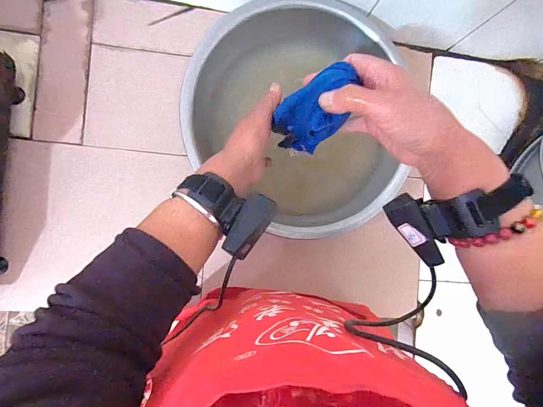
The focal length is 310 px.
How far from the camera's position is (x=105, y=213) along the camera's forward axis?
1.785ft

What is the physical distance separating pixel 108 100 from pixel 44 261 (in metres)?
0.287

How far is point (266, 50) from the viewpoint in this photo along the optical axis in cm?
50.4

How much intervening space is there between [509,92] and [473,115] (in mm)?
102

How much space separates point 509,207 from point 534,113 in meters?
0.589

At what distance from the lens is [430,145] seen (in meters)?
0.245

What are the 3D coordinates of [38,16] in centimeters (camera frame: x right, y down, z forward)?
(-38.1, -30.7, 51.5)

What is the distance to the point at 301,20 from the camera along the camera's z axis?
1.582 ft

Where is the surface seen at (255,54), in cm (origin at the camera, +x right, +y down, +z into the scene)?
(-2.5, -24.8, 50.4)

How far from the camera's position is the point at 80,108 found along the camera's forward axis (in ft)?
1.627

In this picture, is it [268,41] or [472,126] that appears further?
[472,126]

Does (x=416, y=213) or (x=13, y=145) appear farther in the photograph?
(x=13, y=145)

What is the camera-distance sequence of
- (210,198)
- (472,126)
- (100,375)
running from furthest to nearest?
1. (472,126)
2. (210,198)
3. (100,375)

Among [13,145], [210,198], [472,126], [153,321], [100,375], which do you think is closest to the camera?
[100,375]

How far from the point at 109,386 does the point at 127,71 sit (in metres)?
0.472

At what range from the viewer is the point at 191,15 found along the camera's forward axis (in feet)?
1.795

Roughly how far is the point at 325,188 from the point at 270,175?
10.6 cm

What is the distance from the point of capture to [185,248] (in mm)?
289

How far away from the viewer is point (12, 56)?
0.469 metres

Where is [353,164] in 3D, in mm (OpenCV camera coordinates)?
(147, -70, 540)

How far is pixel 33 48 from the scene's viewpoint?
1.621ft

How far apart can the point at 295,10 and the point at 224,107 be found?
189 mm

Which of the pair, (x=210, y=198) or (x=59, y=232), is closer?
(x=210, y=198)
